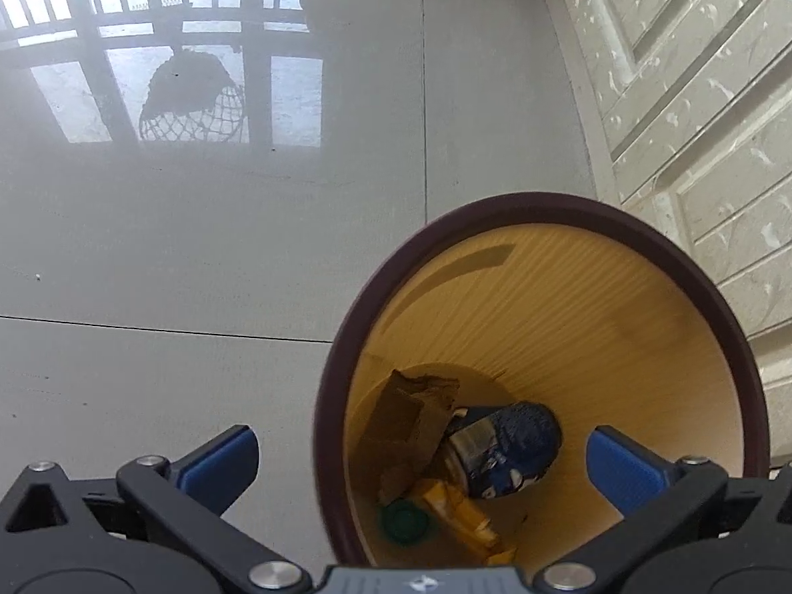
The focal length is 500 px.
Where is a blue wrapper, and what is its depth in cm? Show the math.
Position in the image: (495, 449)
Edge pixels: (496, 406), (507, 494)
Apparent size = sqrt((507 - 496)^2 + (494 - 406)^2) = 89 px
True size: about 7.7 cm
Depth = focal length * true size / apparent size = 500 * 7.7 / 89 = 43.3 cm
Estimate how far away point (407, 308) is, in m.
0.268
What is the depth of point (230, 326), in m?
0.443
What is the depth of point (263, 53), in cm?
55.8
